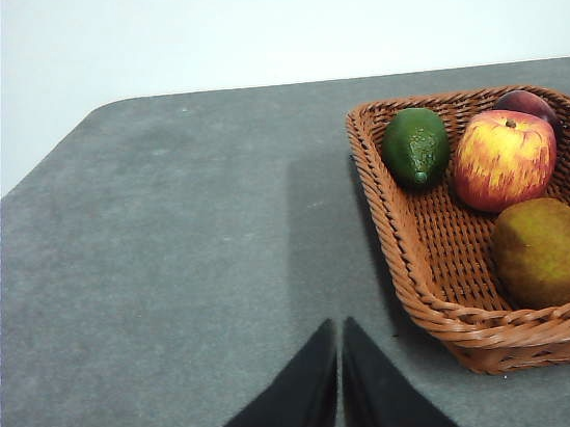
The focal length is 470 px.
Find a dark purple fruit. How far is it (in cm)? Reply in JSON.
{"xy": [526, 101], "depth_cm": 38.3}
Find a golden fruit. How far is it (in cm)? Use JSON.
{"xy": [549, 252], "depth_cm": 24.7}
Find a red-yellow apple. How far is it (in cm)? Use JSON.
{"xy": [504, 160], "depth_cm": 31.6}
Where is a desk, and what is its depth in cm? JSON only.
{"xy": [177, 282], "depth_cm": 33.0}
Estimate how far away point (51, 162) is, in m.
0.519
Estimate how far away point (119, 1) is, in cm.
62.4
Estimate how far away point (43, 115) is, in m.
0.690
